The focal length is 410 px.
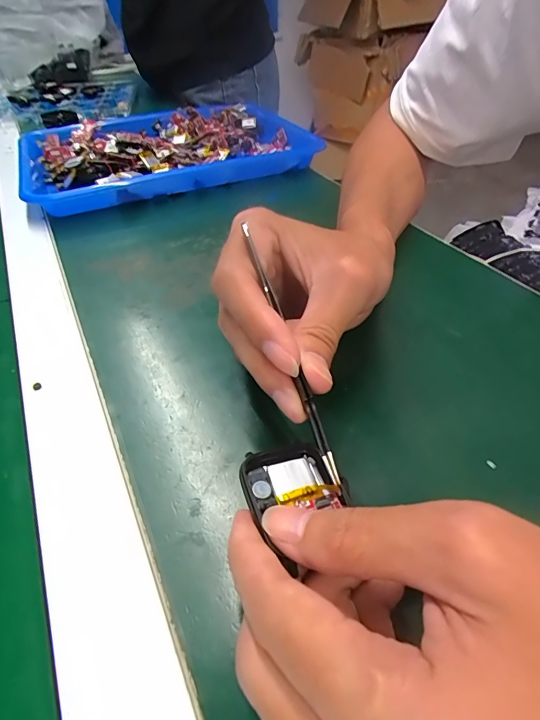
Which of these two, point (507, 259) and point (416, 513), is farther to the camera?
point (507, 259)

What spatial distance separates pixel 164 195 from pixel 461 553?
429 millimetres

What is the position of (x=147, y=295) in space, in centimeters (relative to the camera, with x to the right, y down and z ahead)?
(-9.3, -4.9, 30.8)

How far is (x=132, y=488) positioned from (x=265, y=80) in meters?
0.796

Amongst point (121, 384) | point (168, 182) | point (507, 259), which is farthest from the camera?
point (507, 259)

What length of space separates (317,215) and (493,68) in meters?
0.229

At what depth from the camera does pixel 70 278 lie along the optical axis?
0.334m

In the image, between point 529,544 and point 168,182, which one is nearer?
point 529,544

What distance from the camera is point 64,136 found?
525 mm

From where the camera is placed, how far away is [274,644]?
0.101 m

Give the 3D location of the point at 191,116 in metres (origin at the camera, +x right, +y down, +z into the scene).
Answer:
(-0.104, -0.323, 0.540)

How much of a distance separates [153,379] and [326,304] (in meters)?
0.119

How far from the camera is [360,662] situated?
89 mm

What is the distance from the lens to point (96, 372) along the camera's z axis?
250 mm

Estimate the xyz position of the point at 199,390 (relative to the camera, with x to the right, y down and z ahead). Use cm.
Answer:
(-4.2, 1.8, 23.8)

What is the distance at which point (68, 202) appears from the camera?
1.274 ft

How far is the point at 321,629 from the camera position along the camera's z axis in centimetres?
9.8

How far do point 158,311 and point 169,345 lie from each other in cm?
3.9

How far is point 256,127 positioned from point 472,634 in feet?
1.932

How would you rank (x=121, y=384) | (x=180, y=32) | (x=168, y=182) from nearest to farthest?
(x=121, y=384), (x=168, y=182), (x=180, y=32)

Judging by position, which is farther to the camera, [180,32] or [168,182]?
[180,32]

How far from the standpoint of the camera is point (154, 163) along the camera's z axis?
459 millimetres

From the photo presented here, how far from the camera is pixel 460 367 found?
24.5 centimetres
